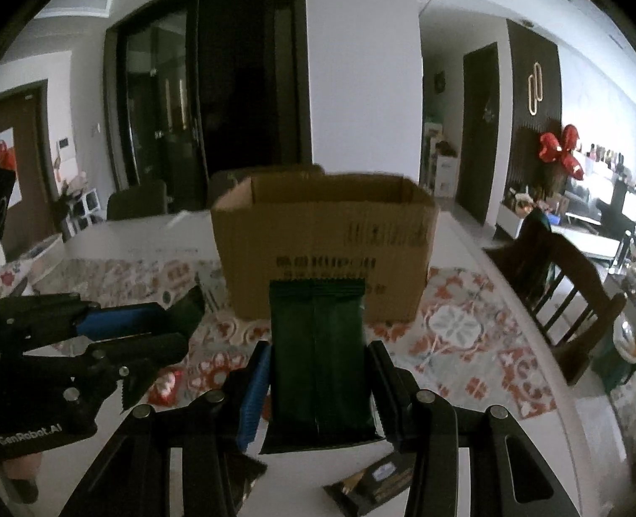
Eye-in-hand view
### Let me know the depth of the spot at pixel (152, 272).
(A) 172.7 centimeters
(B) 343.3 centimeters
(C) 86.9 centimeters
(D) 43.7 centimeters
D

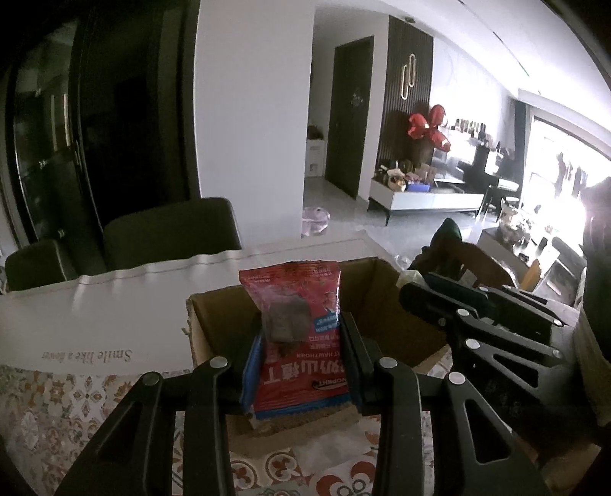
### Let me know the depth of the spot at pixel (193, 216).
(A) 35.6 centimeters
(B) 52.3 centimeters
B

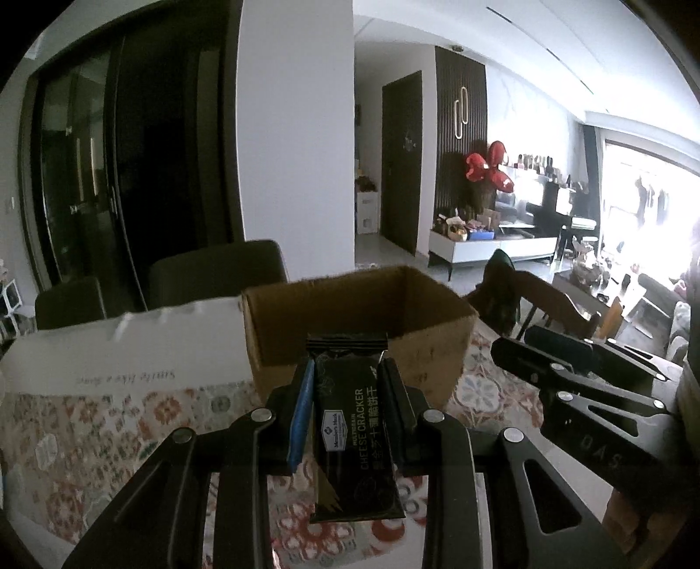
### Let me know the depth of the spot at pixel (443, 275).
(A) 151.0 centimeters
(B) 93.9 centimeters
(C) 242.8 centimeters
C

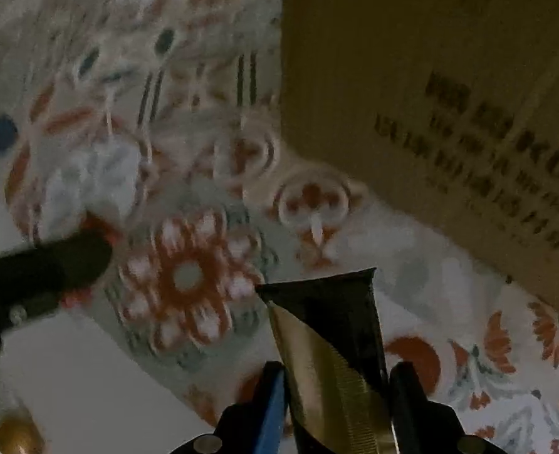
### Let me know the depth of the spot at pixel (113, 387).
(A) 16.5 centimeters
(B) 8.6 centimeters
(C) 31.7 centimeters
A

